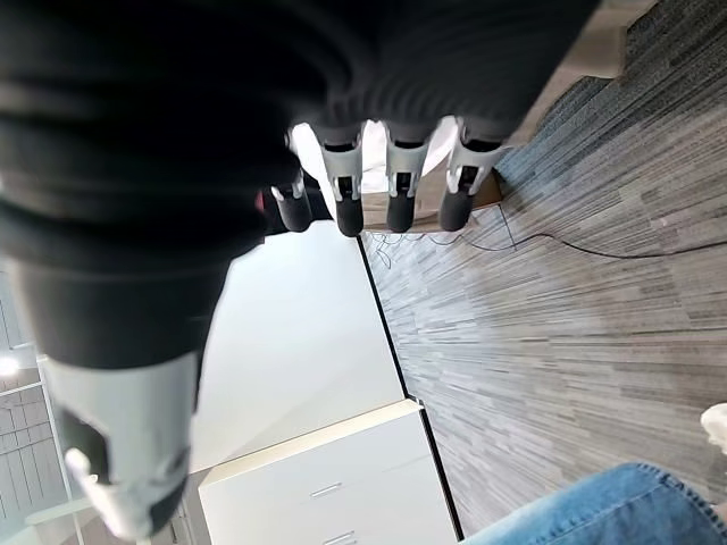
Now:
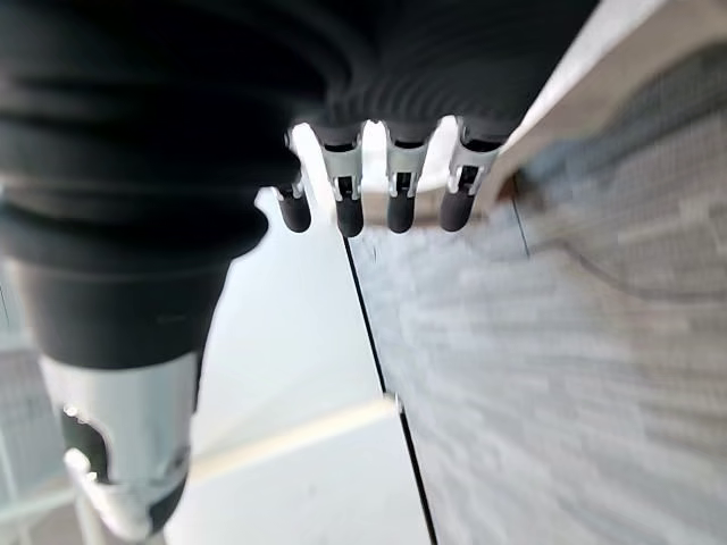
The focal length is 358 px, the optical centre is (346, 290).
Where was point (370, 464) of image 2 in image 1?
[394, 460]
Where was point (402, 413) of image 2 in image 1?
[422, 410]
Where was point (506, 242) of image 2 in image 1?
[497, 239]
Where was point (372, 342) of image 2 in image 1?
[391, 347]
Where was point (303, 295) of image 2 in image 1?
[325, 305]
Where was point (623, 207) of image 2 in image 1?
[580, 200]
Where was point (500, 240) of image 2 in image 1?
[492, 237]
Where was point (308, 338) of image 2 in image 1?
[331, 345]
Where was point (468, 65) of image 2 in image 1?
on the gripper
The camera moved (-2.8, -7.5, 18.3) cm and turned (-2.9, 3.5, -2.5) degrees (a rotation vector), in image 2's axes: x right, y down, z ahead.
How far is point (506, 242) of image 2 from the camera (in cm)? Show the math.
In image 1: (497, 239)
Lens distortion: small
Without the rotation = (497, 239) rotated by (2.9, -3.5, 2.5) degrees = (475, 228)
Disparity in x = 475 - 506 = -31 px
Pixels from centre = 475 - 346 = 129 px
Depth = (focal length × move right - pixels from centre × move ahead) / disparity = (358 × (-2.8) - 129 × 18.3) / (-31) = (-1002.4 - 2360.7) / (-31) = -3363.1 / (-31) = 108.5 cm
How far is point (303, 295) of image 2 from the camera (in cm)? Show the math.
In image 1: (325, 305)
Lens distortion: small
Without the rotation = (325, 305) rotated by (2.9, -3.5, 2.5) degrees = (303, 285)
Disparity in y = 285 - 295 = -10 px
Pixels from centre = 285 - 290 = -5 px
Depth = (focal length × move down - pixels from centre × move ahead) / disparity = (358 × (-7.5) - (-5) × 18.3) / (-10) = (-2685 - (-91.5)) / (-10) = -2593.5 / (-10) = 259.4 cm
